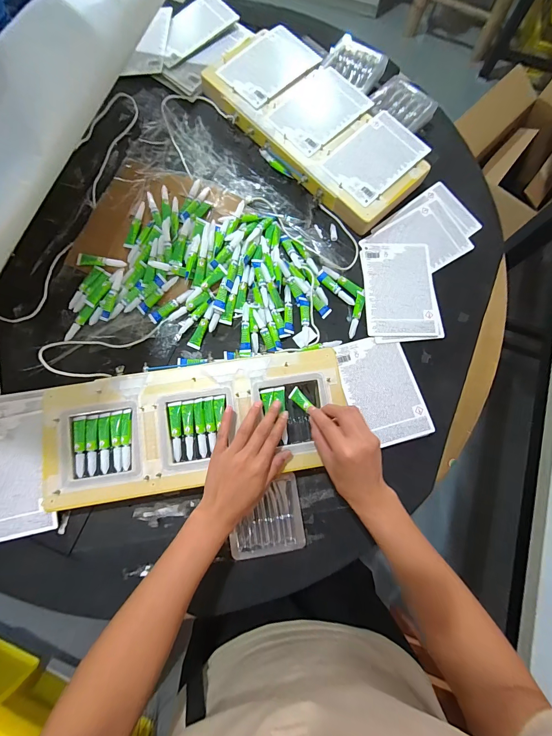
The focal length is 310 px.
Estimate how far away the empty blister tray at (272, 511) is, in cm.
44.2
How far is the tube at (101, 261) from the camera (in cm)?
51.6
